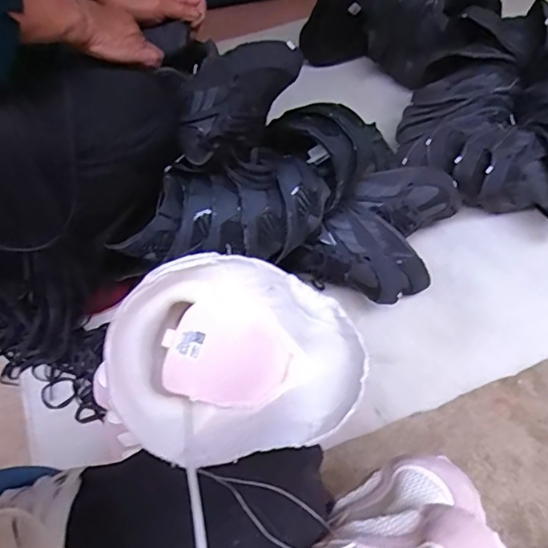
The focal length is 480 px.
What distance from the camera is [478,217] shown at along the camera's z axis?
96.0 centimetres

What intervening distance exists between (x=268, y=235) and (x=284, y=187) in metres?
0.071

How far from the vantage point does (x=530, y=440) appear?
0.724 meters

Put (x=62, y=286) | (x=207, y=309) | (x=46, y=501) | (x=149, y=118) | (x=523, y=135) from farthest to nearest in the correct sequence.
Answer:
1. (x=523, y=135)
2. (x=62, y=286)
3. (x=149, y=118)
4. (x=207, y=309)
5. (x=46, y=501)

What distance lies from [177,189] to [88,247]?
0.510 feet

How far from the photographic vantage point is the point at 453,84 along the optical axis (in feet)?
3.158

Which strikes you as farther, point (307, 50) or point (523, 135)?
point (307, 50)

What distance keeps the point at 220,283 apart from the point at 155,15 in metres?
0.440

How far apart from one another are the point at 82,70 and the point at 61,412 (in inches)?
19.67

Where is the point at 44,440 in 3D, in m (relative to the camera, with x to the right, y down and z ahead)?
(-0.346, 0.251, 0.730)

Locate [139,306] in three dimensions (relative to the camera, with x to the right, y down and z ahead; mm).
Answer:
(-108, 26, 388)

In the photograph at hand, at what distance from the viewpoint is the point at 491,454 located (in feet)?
2.331

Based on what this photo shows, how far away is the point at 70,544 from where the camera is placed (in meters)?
0.308

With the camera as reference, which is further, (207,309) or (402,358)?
(402,358)

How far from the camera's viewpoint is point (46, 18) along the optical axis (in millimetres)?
534

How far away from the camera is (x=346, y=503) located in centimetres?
39.7

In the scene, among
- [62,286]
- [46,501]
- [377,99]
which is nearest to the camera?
[46,501]

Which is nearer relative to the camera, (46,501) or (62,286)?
(46,501)

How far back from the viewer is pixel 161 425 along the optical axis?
1.233 ft

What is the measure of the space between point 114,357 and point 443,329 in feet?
2.035

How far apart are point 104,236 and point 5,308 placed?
226 millimetres

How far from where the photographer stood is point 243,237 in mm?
668

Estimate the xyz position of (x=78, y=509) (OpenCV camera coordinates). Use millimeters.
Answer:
(-131, 158, 324)
